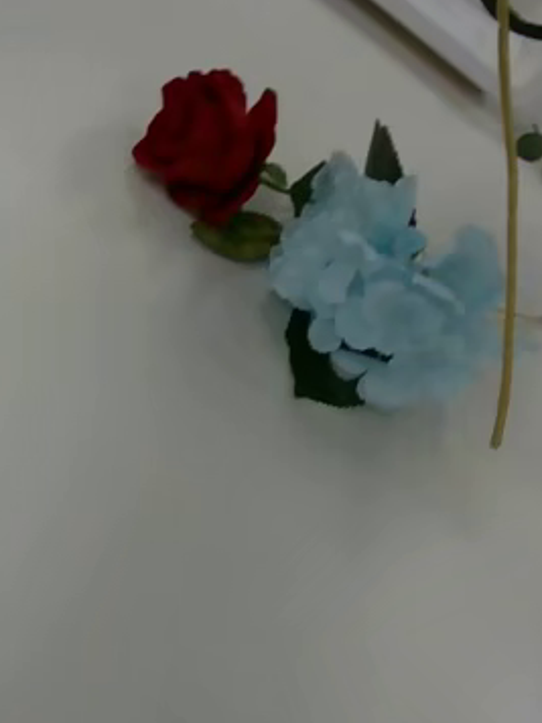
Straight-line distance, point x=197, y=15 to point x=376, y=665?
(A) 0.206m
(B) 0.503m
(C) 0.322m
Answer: (B)
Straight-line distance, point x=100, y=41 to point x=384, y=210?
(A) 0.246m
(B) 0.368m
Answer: (A)
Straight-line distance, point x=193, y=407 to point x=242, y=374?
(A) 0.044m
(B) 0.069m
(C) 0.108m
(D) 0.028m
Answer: (A)
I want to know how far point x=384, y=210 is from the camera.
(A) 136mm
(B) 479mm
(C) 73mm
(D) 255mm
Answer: (B)
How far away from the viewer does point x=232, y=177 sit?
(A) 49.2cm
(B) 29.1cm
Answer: (A)
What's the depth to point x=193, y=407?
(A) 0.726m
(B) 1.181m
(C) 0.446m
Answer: (C)
